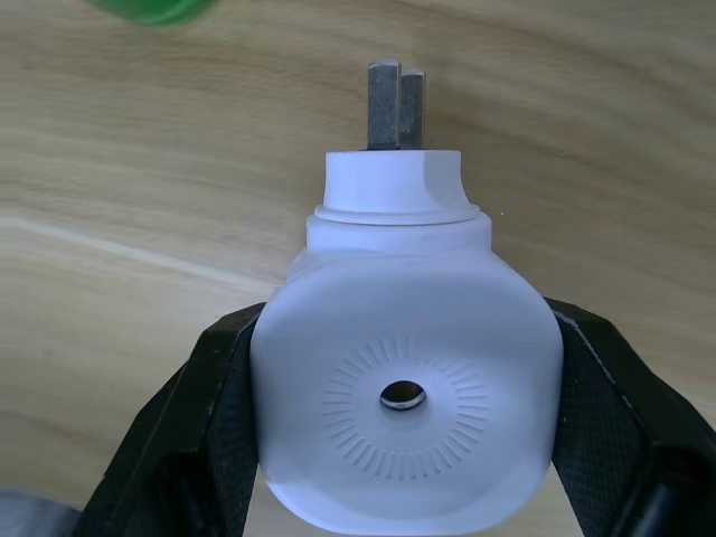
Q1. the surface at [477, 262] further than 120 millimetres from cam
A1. no

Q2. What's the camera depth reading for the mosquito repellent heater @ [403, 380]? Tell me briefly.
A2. It's roughly 77 millimetres from the lens.

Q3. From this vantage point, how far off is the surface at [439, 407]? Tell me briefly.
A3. Roughly 78 millimetres.

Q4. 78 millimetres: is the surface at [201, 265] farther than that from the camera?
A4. yes

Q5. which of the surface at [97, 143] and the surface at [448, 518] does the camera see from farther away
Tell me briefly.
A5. The surface at [97, 143], I'd say.

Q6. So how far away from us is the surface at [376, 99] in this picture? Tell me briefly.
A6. The camera is 84 millimetres from the surface at [376, 99].

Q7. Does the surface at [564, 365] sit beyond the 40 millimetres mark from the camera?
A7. yes

